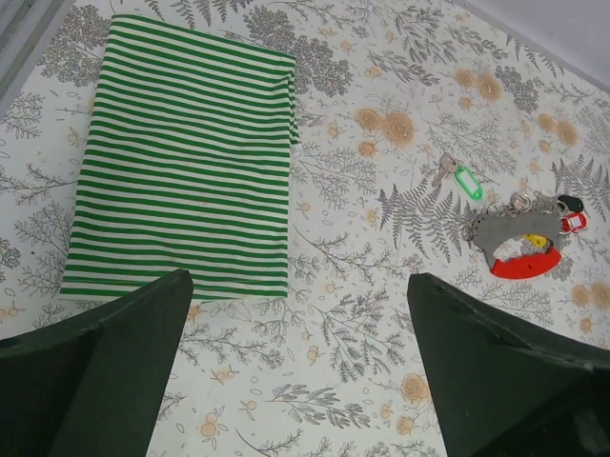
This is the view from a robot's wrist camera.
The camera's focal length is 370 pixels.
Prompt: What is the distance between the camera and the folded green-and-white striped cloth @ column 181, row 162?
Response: Approximately 14.0 inches.

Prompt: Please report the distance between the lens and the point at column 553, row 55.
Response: Approximately 22.5 inches.

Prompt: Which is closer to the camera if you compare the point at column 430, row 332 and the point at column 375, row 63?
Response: The point at column 430, row 332.

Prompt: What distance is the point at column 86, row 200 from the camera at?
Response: Approximately 12.8 inches.

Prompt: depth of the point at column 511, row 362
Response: Approximately 3.1 inches.

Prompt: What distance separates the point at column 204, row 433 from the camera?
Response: Approximately 12.9 inches.

